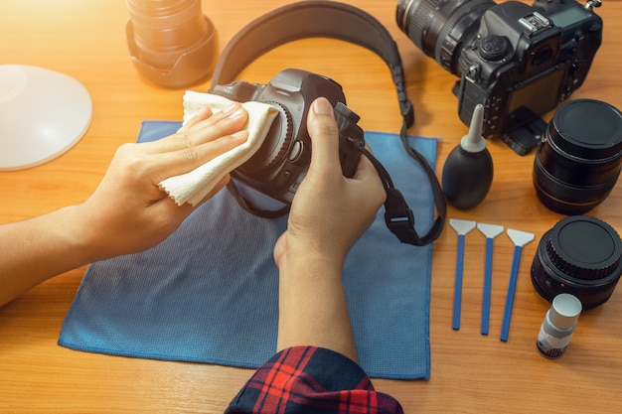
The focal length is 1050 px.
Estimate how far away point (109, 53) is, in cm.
118.4
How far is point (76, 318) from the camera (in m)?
0.95
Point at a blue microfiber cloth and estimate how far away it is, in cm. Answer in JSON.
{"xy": [243, 285], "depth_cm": 95.9}
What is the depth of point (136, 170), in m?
0.91
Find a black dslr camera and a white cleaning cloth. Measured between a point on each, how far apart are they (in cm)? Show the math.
Black dslr camera: pixel (293, 132), depth ≈ 92.0 cm
White cleaning cloth: pixel (225, 161), depth ≈ 89.1 cm
Difference across the image ≈ 6.4 cm
Depth difference = 92.0 − 89.1 = 2.9 cm
Straight-line distance = √(difference across the image² + depth difference²) = √(6.4² + 2.9²) = 7.0 cm
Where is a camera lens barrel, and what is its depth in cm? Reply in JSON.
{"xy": [578, 157], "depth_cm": 93.4}
